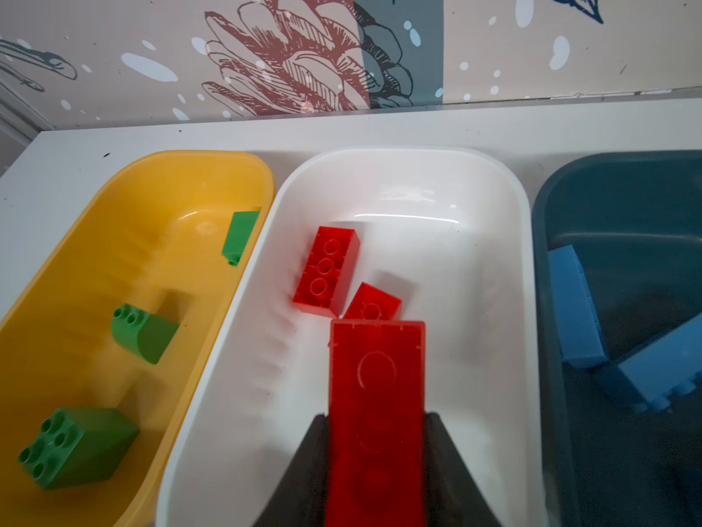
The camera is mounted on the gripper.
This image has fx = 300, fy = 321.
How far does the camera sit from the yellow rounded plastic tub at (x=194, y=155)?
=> Close to 25.8 cm.
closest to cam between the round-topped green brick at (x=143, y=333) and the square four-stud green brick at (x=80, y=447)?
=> The square four-stud green brick, it seems.
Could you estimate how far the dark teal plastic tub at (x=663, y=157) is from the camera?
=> Maybe 15.3 cm.
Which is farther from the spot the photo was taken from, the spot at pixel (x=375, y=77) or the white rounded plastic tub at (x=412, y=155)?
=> That would be the spot at pixel (x=375, y=77).
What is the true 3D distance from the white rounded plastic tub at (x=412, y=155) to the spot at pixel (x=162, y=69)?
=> 37.3 cm or so.
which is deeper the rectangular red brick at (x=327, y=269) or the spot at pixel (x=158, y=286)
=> the spot at pixel (x=158, y=286)
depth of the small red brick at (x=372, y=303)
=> It's roughly 20.0 cm from the lens.
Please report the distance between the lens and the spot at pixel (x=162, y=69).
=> That's 39.3 cm.
